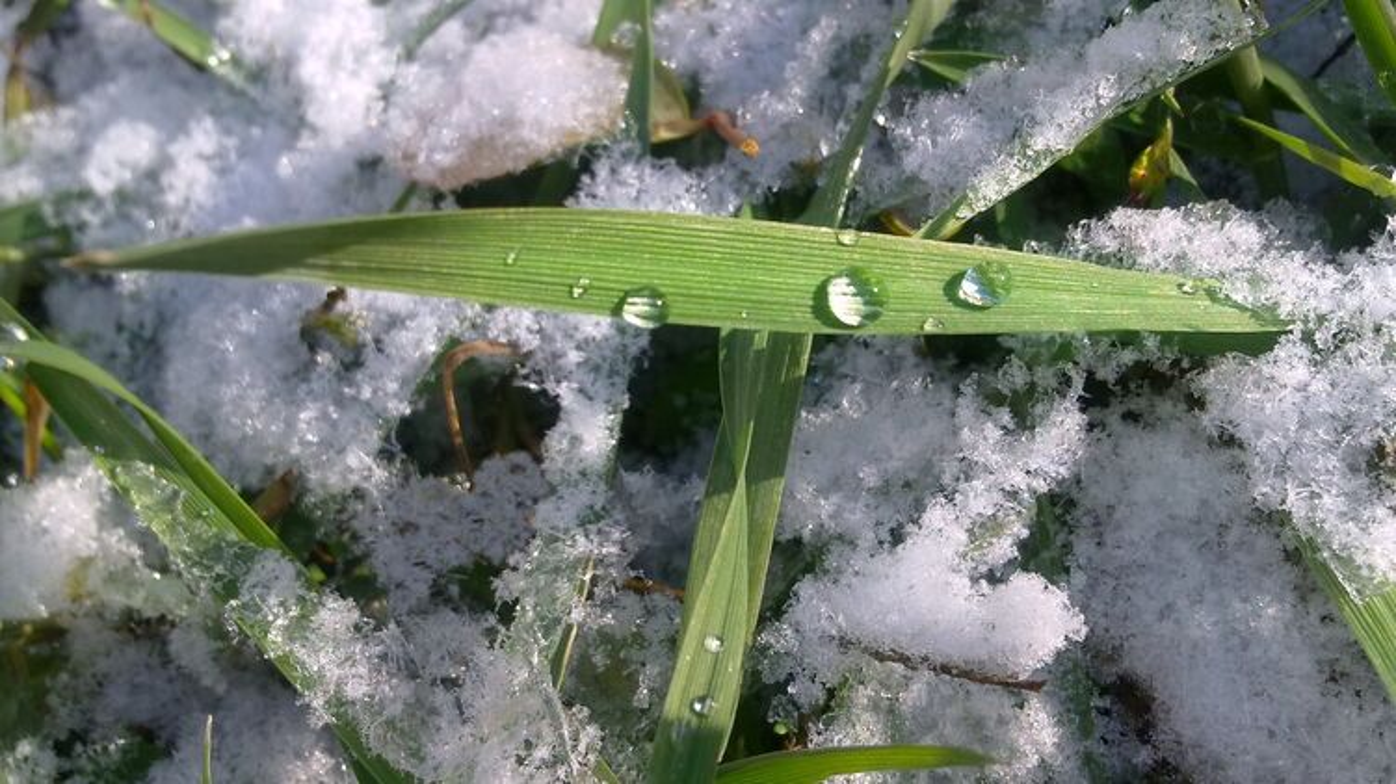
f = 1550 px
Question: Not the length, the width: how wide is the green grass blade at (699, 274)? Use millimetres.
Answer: 7

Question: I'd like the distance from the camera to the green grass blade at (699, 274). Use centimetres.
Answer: 10.5

